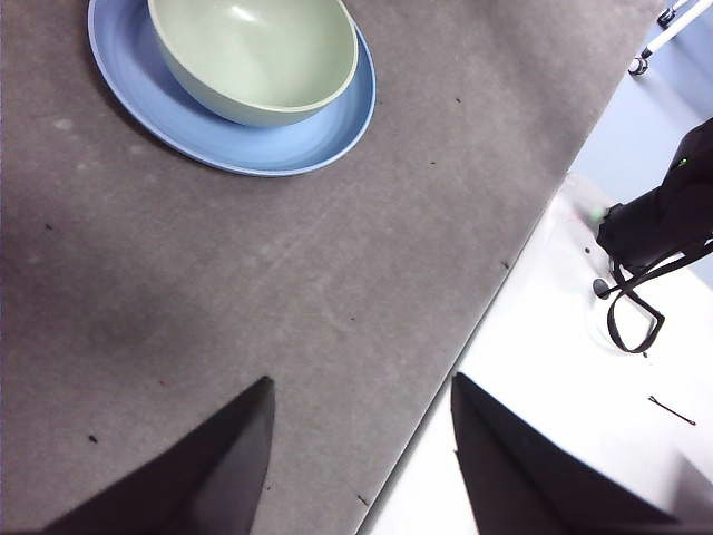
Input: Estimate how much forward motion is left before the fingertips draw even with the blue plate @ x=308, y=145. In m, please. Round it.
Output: 0.28 m
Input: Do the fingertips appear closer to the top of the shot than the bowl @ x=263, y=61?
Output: no
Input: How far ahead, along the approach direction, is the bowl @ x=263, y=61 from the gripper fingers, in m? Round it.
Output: 0.32 m
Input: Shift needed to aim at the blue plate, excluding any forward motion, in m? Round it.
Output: left 0.04 m, up 0.02 m
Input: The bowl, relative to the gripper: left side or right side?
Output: left
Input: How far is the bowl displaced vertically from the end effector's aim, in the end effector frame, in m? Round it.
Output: up 0.08 m
